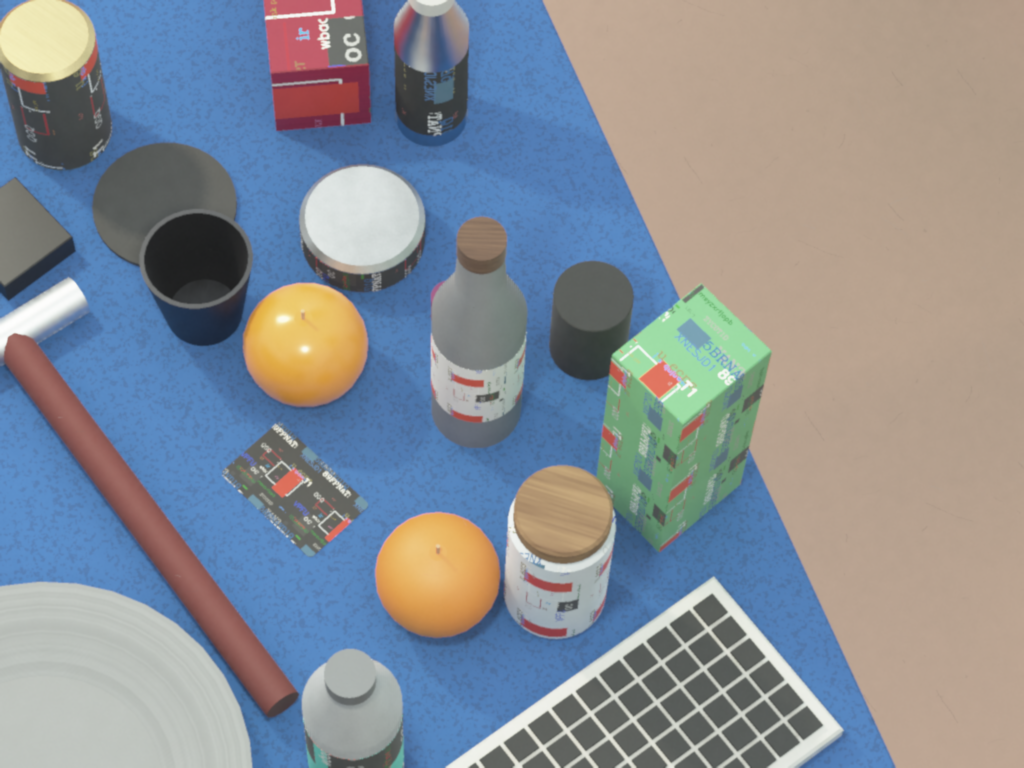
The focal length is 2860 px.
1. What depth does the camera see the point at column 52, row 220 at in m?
1.93
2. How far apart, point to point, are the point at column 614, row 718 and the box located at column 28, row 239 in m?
0.52
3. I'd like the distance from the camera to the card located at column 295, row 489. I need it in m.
1.87
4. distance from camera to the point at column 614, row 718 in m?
1.79
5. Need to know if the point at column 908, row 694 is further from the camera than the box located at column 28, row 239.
yes
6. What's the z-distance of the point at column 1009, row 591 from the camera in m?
2.68
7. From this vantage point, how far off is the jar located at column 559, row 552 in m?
1.71
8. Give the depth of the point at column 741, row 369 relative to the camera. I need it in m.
1.70
